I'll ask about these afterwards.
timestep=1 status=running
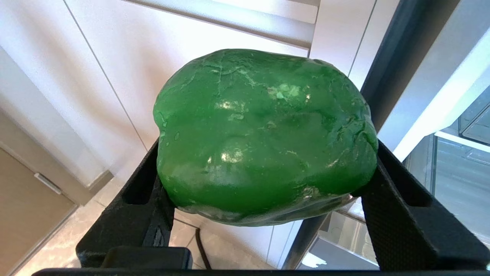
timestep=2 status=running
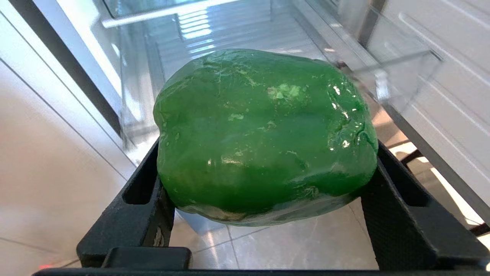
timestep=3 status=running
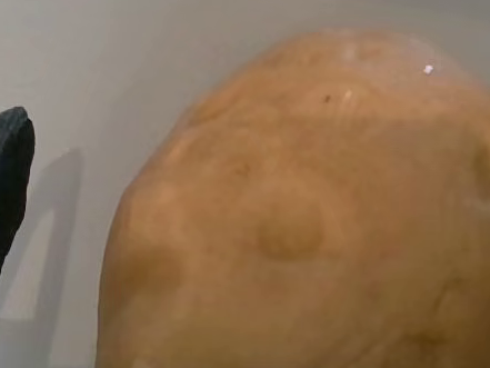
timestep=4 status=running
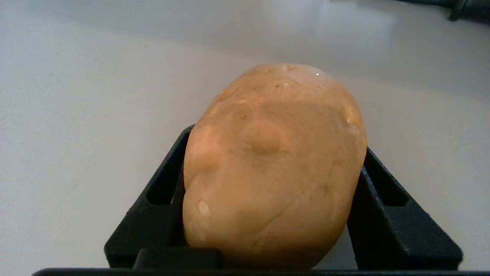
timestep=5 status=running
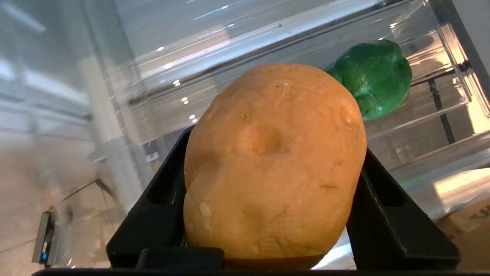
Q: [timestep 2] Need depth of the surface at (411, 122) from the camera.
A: About 0.444 m
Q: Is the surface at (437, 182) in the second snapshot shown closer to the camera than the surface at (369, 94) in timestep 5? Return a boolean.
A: False
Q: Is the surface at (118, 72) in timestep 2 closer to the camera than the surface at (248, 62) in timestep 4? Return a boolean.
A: False
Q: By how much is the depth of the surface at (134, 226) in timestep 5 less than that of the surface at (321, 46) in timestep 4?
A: 0.117 m
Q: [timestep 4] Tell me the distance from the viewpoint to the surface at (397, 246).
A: About 0.069 m
